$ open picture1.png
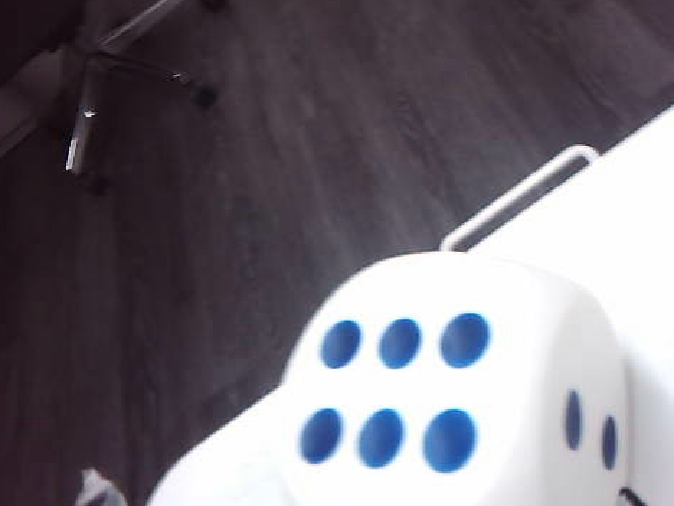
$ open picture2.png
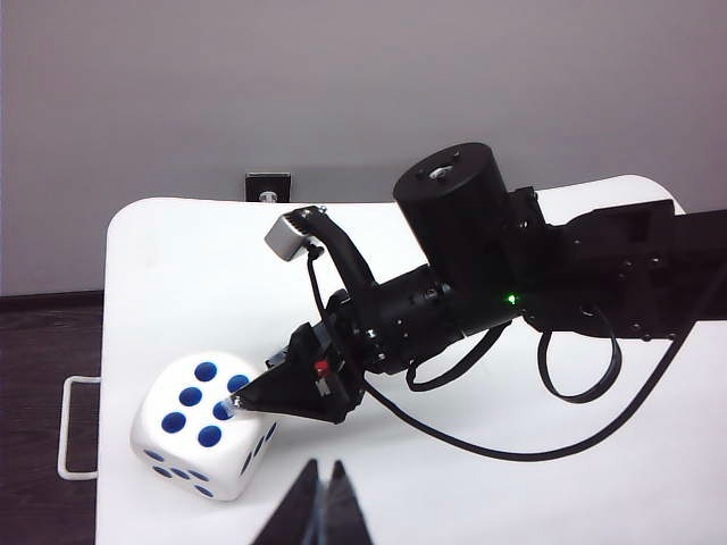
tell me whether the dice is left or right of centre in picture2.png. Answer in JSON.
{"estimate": "left"}
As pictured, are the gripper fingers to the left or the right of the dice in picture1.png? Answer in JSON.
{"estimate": "left"}
